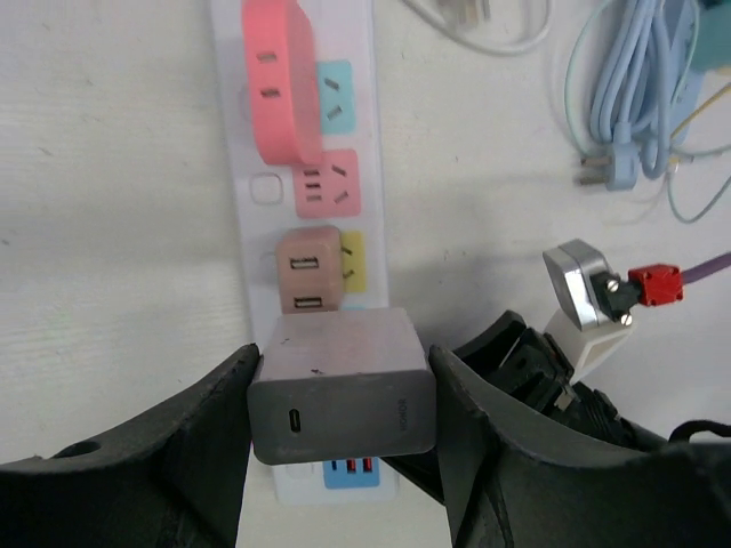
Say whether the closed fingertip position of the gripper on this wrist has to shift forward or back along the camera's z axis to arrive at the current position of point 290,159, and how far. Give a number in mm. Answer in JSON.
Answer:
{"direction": "forward", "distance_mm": 39}

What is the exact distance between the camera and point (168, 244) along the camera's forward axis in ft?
0.817

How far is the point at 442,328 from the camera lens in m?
0.328

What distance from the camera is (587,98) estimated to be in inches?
13.13

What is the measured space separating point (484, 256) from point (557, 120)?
11.5 cm

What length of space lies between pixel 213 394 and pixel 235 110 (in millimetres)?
166

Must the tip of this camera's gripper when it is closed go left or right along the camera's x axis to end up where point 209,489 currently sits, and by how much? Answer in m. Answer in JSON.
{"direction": "left", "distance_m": 0.026}

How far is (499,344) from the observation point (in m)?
0.278

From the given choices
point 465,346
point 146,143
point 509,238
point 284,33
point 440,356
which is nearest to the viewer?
point 440,356

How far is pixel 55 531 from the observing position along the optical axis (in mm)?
52

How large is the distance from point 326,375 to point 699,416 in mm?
519

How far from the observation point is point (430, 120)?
292mm

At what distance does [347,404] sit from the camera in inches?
5.00

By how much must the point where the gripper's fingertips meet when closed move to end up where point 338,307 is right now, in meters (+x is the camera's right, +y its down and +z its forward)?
(-0.008, -0.010, 0.060)

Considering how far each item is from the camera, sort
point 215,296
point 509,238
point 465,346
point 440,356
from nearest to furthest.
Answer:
point 440,356 → point 215,296 → point 465,346 → point 509,238

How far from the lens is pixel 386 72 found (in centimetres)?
27.5

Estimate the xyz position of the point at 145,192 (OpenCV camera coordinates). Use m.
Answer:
(-0.123, -0.046, 0.239)

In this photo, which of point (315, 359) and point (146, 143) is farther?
point (146, 143)

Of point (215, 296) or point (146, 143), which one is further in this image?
point (215, 296)

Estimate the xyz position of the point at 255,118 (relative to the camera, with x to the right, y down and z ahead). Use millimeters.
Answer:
(-46, -63, 174)

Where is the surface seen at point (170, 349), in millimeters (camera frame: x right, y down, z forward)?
(-119, 42, 261)

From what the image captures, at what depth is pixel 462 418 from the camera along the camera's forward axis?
3.75 inches

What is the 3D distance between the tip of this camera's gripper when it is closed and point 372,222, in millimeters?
93

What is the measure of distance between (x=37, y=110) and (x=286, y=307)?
0.157 m

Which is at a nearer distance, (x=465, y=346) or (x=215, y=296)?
(x=215, y=296)

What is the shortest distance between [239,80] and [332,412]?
172 mm

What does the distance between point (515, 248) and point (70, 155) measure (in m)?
0.289
